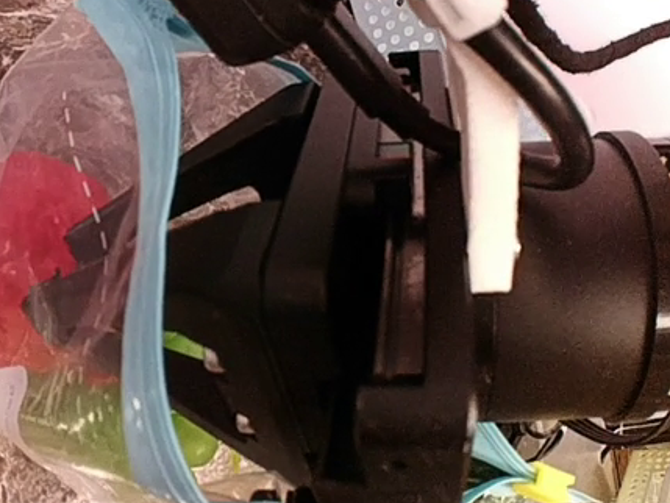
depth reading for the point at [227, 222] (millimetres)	85
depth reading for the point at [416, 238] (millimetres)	78
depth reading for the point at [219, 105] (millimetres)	310
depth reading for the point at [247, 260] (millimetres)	77
